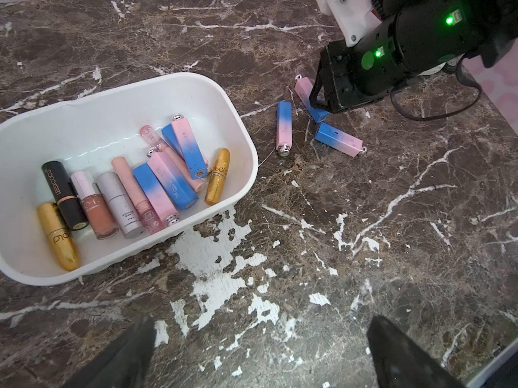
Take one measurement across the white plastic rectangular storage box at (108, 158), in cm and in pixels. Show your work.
Actual size ≈ 16.7 cm
Edge pixels: (88, 96), (139, 251)
Size in the image = sqrt((139 - 88)^2 + (251 - 96)^2) = 163 px
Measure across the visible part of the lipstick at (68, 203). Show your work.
Actual size ≈ 8.2 cm
Edge pixels: (50, 161), (79, 229)
Size in the image = sqrt((79 - 50)^2 + (229 - 161)^2) = 74 px
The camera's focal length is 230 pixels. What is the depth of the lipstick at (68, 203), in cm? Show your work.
Distance from the camera = focal length * actual size / size in the image = 230 * 8.2 / 74 = 25.5 cm
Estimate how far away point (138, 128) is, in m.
0.30
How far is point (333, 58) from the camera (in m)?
0.24
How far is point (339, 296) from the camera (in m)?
0.28
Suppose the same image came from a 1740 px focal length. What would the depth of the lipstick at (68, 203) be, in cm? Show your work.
Distance from the camera = focal length * actual size / size in the image = 1740 * 8.2 / 74 = 192.8 cm
